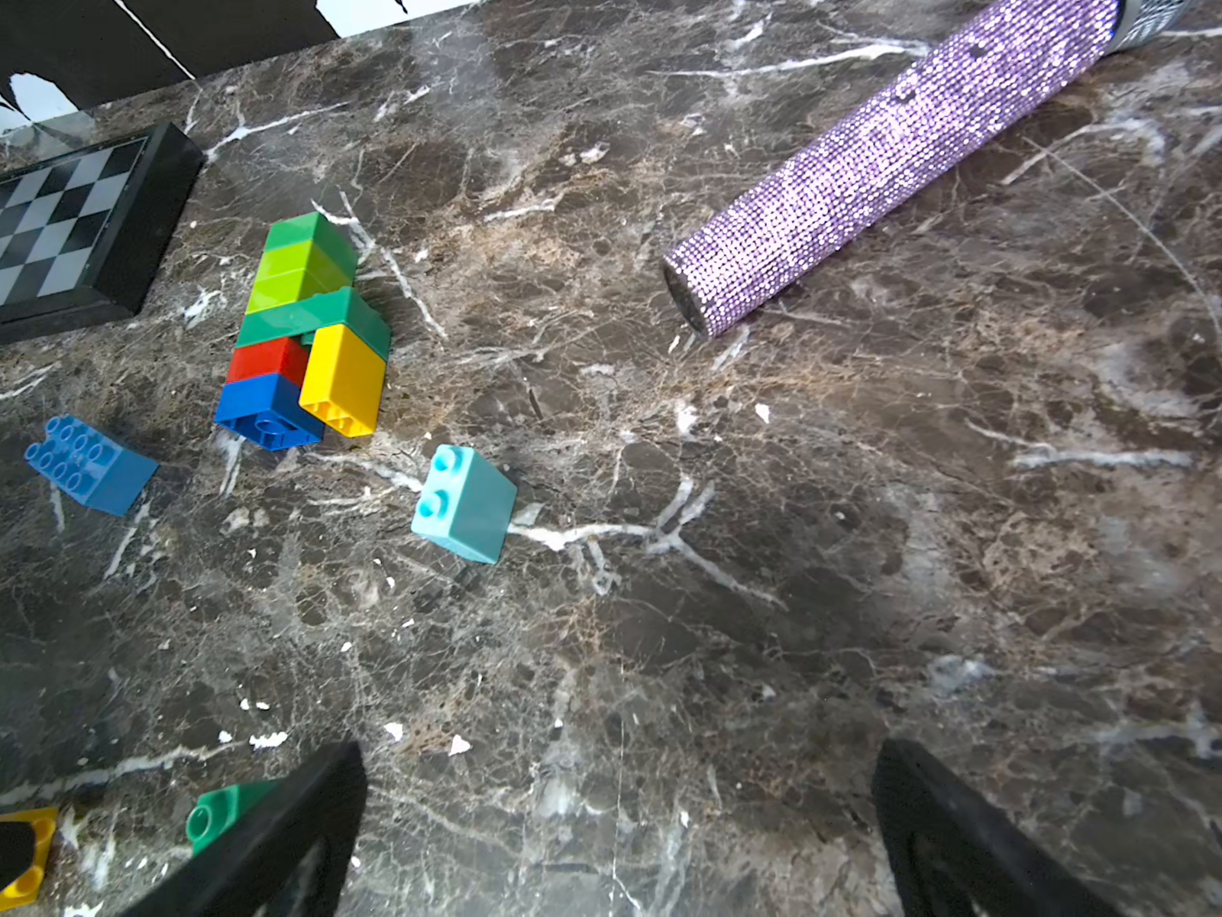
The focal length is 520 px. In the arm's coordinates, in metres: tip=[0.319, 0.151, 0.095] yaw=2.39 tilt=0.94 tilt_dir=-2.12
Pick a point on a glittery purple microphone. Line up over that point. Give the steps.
Glittery purple microphone: at (1024, 49)
Going straight down, the gripper lands at: (682, 753)
Offset right in the image ≈ 0.142 m
Offset up in the image ≈ 0.216 m
Image right, in the arm's axes = (cos(yaw), sin(yaw)) = (cos(2.39), sin(2.39)) = (-0.731, 0.683)
Image up, in the arm's axes = (-sin(yaw), cos(yaw)) = (-0.683, -0.731)
Move = offset right · image right + offset up · image up = 0.142 · (-0.731, 0.683) + 0.216 · (-0.683, -0.731) = (-0.251, -0.061) m
Goal = tip + move = (0.319, 0.151) + (-0.251, -0.061) = (0.068, 0.090) m
Length of the move = √((-0.251)² + (-0.061)²) = 0.258 m
Lined up to begin with (within 0.02 m)? 0.258 ≥ 0.02, so no
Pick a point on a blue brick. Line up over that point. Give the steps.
Blue brick: at (463, 507)
Going straight down, the gripper lands at: (682, 753)
Offset right in the image ≈ -0.070 m
Offset up in the image ≈ 0.072 m
Image right, in the arm's axes = (cos(yaw), sin(yaw)) = (cos(2.39), sin(2.39)) = (-0.731, 0.683)
Image up, in the arm's axes = (-sin(yaw), cos(yaw)) = (-0.683, -0.731)
Move = offset right · image right + offset up · image up = -0.070 · (-0.731, 0.683) + 0.072 · (-0.683, -0.731) = (0.002, -0.100) m
Goal = tip + move = (0.319, 0.151) + (0.002, -0.100) = (0.321, 0.051) m
Length of the move = √(0.002² + (-0.100)²) = 0.100 m
Lined up to begin with (within 0.02 m)? 0.100 ≥ 0.02, so no
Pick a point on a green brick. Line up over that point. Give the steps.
Green brick: at (295, 319)
Going straight down, the gripper lands at: (682, 753)
Offset right in the image ≈ -0.175 m
Offset up in the image ≈ 0.172 m
Image right, in the arm's axes = (cos(yaw), sin(yaw)) = (cos(2.39), sin(2.39)) = (-0.731, 0.683)
Image up, in the arm's axes = (-sin(yaw), cos(yaw)) = (-0.683, -0.731)
Move = offset right · image right + offset up · image up = -0.175 · (-0.731, 0.683) + 0.172 · (-0.683, -0.731) = (0.010, -0.245) m
Goal = tip + move = (0.319, 0.151) + (0.010, -0.245) = (0.329, -0.094) m
Length of the move = √(0.010² + (-0.245)²) = 0.245 m
Lined up to begin with (within 0.02 m)? 0.245 ≥ 0.02, so no
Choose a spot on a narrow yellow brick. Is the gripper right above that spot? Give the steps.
Narrow yellow brick: at (341, 380)
Going straight down, the gripper lands at: (682, 753)
Offset right in the image ≈ -0.145 m
Offset up in the image ≈ 0.139 m
Image right, in the arm's axes = (cos(yaw), sin(yaw)) = (cos(2.39), sin(2.39)) = (-0.731, 0.683)
Image up, in the arm's axes = (-sin(yaw), cos(yaw)) = (-0.683, -0.731)
Move = offset right · image right + offset up · image up = -0.145 · (-0.731, 0.683) + 0.139 · (-0.683, -0.731) = (0.011, -0.201) m
Goal = tip + move = (0.319, 0.151) + (0.011, -0.201) = (0.330, -0.050) m
Length of the move = √(0.011² + (-0.201)²) = 0.201 m
Lined up (within 0.02 m)? 0.201 ≥ 0.02, so no
